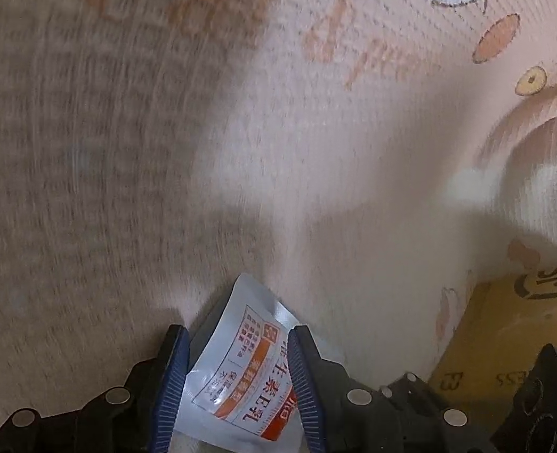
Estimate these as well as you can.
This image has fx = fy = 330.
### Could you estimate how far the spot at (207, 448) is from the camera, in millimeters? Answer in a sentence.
The depth of the spot at (207, 448) is 112 mm.

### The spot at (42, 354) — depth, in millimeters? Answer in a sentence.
The z-distance from the camera to the spot at (42, 354) is 77 mm.

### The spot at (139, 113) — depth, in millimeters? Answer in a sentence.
Looking through the camera, the spot at (139, 113) is about 74 mm away.

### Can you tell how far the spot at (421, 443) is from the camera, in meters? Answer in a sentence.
From the lens, the spot at (421, 443) is about 0.062 m away.

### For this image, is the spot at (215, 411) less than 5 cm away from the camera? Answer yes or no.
no

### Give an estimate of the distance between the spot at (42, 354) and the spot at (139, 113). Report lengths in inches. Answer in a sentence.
As the crow flies, the spot at (42, 354) to the spot at (139, 113) is 3.1 in.

